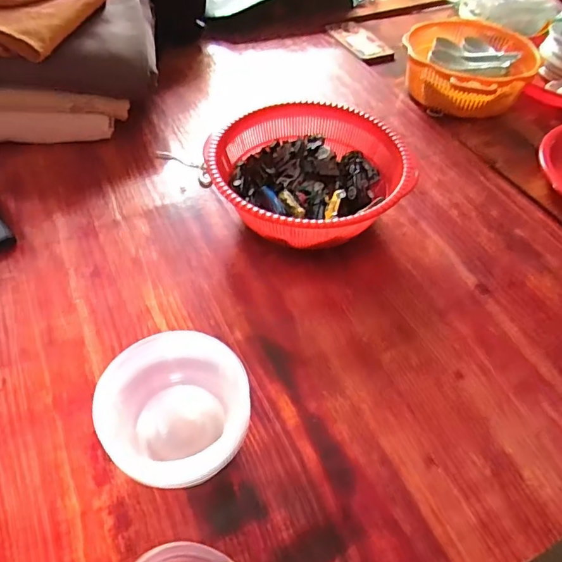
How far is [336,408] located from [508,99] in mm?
596

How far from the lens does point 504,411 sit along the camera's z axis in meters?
0.48

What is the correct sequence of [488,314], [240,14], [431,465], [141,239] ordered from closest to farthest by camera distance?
[431,465] → [488,314] → [141,239] → [240,14]

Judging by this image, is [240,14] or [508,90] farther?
[240,14]

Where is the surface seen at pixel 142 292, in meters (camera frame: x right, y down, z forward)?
(-0.157, 0.013, 0.557)

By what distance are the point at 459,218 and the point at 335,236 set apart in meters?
0.21

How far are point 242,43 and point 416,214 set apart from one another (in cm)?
54.5

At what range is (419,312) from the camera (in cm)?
54.7

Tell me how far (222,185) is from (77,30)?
349 millimetres

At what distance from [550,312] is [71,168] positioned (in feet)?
2.12

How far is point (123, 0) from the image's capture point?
0.75 meters

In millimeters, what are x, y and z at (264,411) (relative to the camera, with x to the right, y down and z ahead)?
(-15, 124, 470)

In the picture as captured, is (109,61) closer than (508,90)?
Yes

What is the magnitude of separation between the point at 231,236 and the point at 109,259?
149 millimetres

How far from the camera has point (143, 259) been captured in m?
0.59

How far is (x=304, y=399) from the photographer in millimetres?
480

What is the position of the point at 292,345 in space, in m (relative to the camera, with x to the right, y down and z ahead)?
(0.012, 0.067, 0.517)

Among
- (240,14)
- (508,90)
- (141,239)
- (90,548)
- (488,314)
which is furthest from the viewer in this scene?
(240,14)

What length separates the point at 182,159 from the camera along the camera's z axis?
0.72 meters

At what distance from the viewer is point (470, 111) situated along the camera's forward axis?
2.532ft

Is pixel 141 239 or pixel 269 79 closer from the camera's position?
pixel 141 239

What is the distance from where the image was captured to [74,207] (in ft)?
2.11

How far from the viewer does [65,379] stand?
0.48 metres
